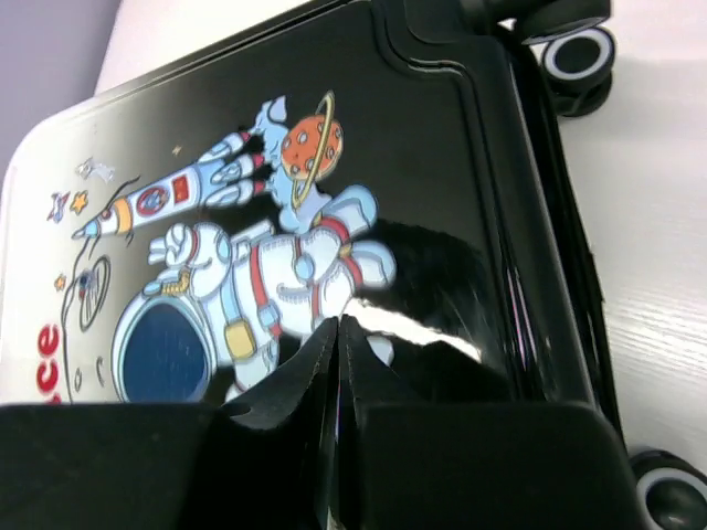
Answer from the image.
pixel x=485, y=18-pixel x=649, y=268 closer to camera - Pixel x=485, y=18
pixel x=175, y=18/pixel x=329, y=18 farther from lens - Pixel x=175, y=18
pixel x=507, y=67 camera distance - 193 millimeters
pixel x=197, y=351 depth value - 236 millimeters
pixel x=357, y=229 depth value - 207 millimeters
pixel x=507, y=67 distance from pixel x=649, y=268 - 237 millimeters
point-to-point distance pixel x=485, y=18–pixel x=329, y=18 - 85 millimeters
